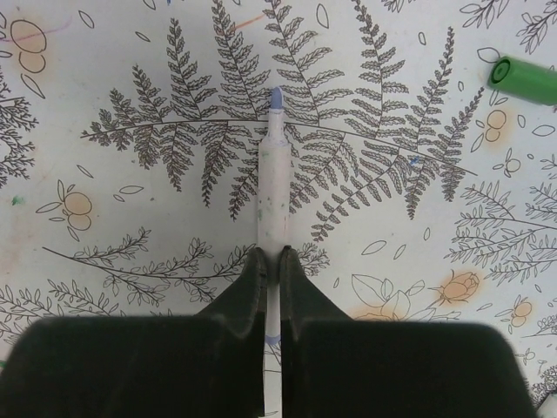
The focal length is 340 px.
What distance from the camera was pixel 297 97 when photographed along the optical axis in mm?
132

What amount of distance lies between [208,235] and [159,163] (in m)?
0.04

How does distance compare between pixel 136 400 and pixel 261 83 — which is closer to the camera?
pixel 136 400

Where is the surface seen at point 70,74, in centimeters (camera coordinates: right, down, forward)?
(-7.4, -4.9, 12.0)

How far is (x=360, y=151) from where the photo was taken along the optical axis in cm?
14.3

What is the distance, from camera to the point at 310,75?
0.13m

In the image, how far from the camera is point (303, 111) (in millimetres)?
134

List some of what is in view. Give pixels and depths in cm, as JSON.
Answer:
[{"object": "green pen cap", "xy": [529, 81], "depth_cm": 13.2}, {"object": "white pen", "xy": [272, 205], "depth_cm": 14.0}]

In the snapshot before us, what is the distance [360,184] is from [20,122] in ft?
0.44

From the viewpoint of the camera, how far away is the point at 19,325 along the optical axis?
15.1 cm

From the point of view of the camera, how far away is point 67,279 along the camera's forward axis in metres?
0.15

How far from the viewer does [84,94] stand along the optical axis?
122 millimetres

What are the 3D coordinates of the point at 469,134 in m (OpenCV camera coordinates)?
(0.082, -0.034, 0.146)

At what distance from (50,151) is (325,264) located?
0.12 meters

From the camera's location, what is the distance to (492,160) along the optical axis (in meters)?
0.15

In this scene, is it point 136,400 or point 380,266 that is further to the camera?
point 380,266

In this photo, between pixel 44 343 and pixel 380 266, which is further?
pixel 380 266

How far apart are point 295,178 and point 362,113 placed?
3.7 cm
